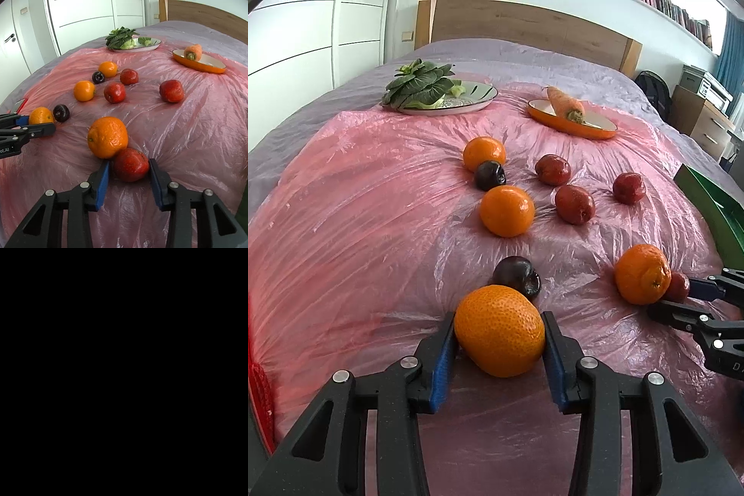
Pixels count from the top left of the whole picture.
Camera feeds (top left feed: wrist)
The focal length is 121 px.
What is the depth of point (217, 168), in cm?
8.9
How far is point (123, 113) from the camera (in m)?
0.148
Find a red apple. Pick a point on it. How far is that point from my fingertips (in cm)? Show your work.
Where the fingertips would meet: pixel (129, 164), depth ≈ 12.9 cm
Red apple: pixel (131, 164), depth ≈ 9.4 cm
Forward = object depth - fingertip depth = 9.4 - 12.9 = -3.5 cm
Right of the fingertips ≈ 0.1 cm
Down from the fingertips ≈ -1.0 cm
Distance = √(forward² + right² + down²) = √((-3.5)² + 0.1² + (-1.0)²) = 3.6 cm
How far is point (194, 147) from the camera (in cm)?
10.6
